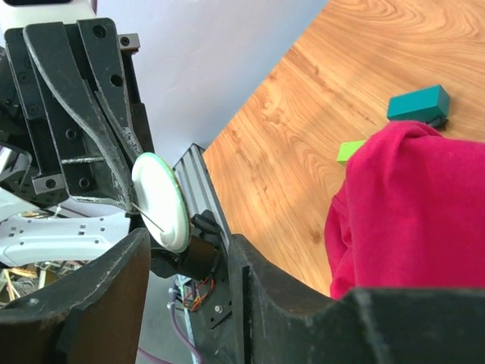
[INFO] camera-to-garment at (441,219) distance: 22 cm.
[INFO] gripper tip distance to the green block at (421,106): 32 cm.
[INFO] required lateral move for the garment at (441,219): Right.
